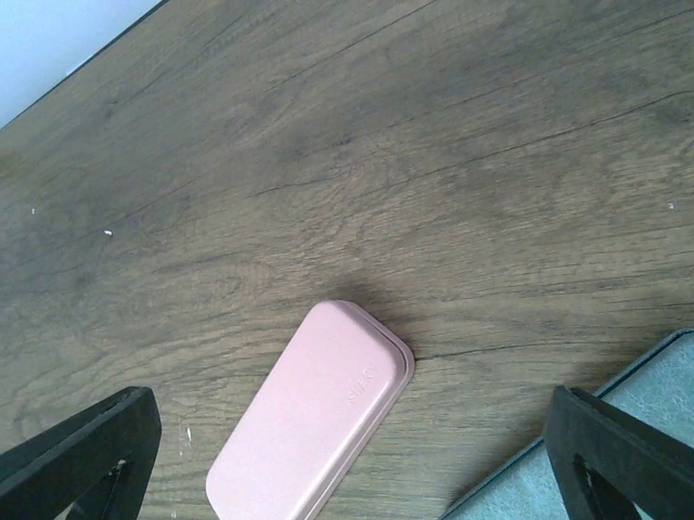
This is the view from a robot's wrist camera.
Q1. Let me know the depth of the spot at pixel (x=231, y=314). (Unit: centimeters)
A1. About 33.6 cm

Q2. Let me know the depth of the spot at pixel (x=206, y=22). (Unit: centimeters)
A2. About 41.1 cm

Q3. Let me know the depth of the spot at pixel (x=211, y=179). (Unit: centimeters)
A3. About 37.1 cm

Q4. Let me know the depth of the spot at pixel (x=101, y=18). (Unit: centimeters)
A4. About 49.3 cm

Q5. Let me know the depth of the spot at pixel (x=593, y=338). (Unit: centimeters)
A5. About 20.8 cm

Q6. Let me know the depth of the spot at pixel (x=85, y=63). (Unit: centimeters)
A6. About 54.9 cm

